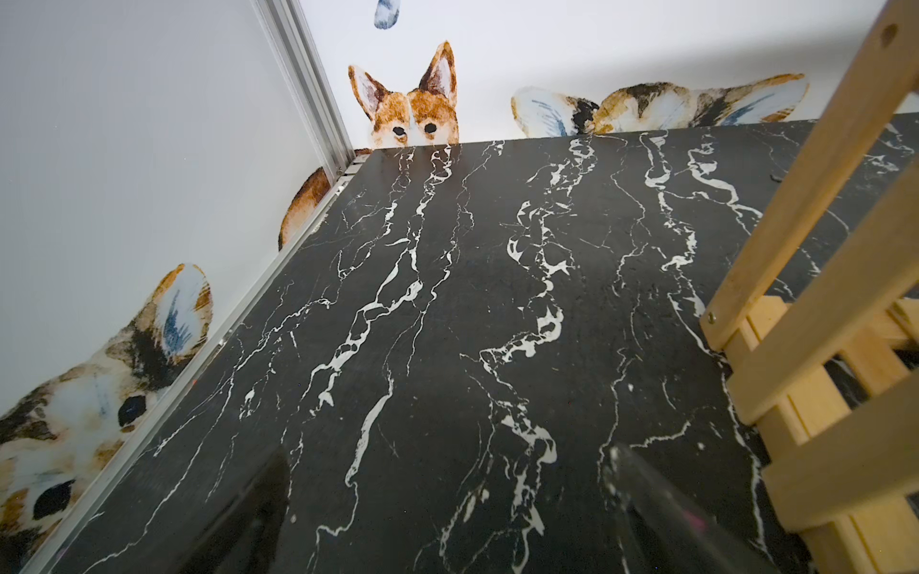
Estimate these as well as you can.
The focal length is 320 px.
Query: what sideways move puts the gripper in line with the shelves @ (819, 347)?
Result: right: 13.3 cm
Query: How much further along its pointing direction must the tool tip go to reach the level of the shelves @ (819, 347)?
Result: 3.0 cm
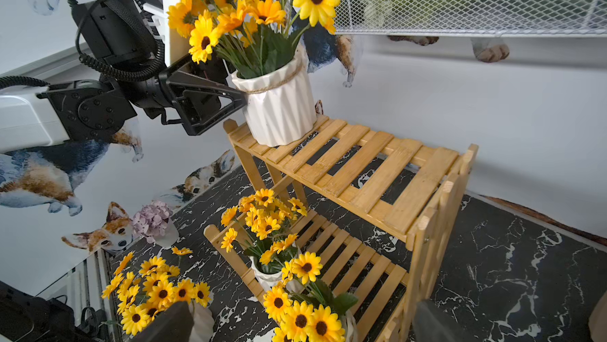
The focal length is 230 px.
Query: what sideways move puts the gripper in line with the top-shelf sunflower pot @ (282, 114)?
Result: left: 2.5 cm
Query: How much further along its pointing direction must the tool tip go to reach the level of the top-shelf sunflower pot @ (282, 114)?
Result: 20.5 cm
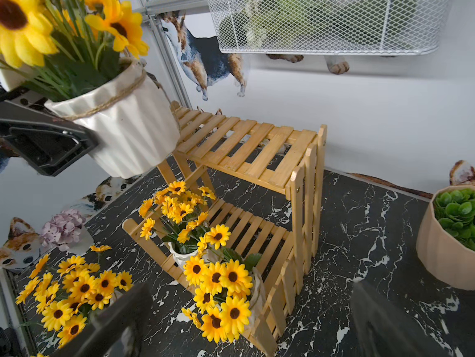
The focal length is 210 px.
Query: what sideways move puts the gripper in line with the held pot @ (127, 125)?
Result: left: 11.3 cm
Query: How much further along its pointing direction must the tool tip go to reach the level of the held pot @ (127, 125)?
Result: 12.2 cm
